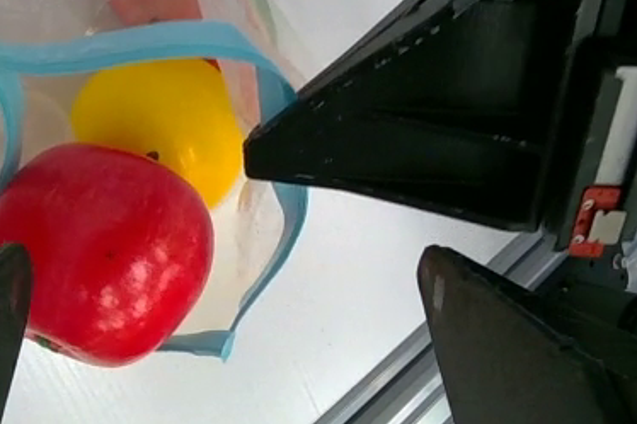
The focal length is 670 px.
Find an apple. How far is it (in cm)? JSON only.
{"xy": [116, 232], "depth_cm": 19.6}
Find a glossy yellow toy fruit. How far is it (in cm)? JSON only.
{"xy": [160, 109], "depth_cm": 25.5}
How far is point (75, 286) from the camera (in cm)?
19.2
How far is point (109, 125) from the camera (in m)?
0.256
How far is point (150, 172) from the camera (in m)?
0.211
